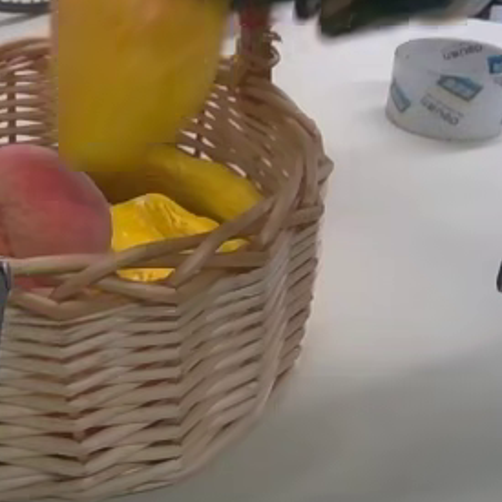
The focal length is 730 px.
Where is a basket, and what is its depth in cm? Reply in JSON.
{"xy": [128, 380], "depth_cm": 22.8}
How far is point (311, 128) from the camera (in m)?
0.274
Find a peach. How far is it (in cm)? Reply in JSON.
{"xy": [15, 203], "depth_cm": 24.2}
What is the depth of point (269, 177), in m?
0.314
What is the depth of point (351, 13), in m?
0.210
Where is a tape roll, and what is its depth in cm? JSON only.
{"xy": [453, 84], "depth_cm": 49.6}
